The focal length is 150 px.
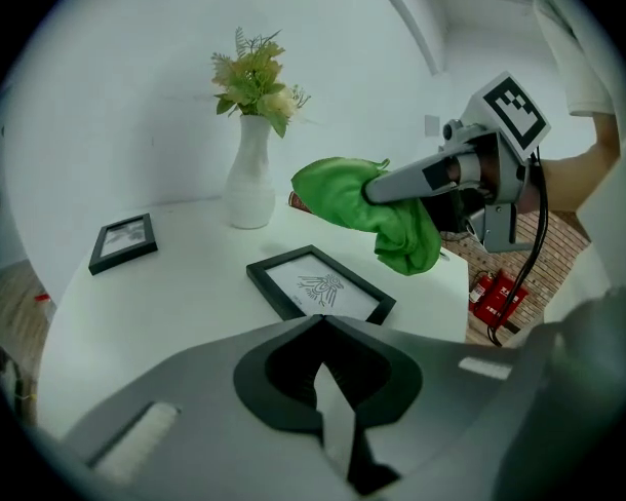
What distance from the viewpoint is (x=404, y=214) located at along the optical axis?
0.13 m

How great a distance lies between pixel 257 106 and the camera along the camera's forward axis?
158 mm

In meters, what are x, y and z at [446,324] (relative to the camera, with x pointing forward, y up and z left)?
(0.155, -0.101, -0.176)

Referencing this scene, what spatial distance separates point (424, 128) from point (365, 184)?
1.72 metres

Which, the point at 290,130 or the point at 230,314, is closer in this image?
the point at 230,314

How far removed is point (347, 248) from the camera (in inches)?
11.34

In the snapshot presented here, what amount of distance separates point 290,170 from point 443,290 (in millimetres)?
553

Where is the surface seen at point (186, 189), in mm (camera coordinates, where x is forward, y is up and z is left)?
(336, 161, 343)

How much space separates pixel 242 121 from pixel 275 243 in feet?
0.70

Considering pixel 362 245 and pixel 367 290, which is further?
pixel 362 245

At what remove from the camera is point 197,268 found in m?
0.17

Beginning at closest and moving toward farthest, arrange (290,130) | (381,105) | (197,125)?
1. (197,125)
2. (290,130)
3. (381,105)

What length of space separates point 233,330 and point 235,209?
0.20 meters

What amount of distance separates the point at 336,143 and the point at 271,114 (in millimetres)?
500

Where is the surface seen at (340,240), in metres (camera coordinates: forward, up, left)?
(0.311, 0.020, -0.055)

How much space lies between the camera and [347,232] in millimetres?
357

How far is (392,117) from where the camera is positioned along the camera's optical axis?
686 mm

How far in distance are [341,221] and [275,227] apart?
7.36 inches

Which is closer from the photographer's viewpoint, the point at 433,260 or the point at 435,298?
the point at 433,260

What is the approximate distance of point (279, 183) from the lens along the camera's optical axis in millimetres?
508

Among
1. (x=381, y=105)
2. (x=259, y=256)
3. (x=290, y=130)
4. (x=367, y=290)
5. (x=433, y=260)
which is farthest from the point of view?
(x=381, y=105)

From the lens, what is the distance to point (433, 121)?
92.7 cm

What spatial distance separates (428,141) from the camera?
3.641 ft
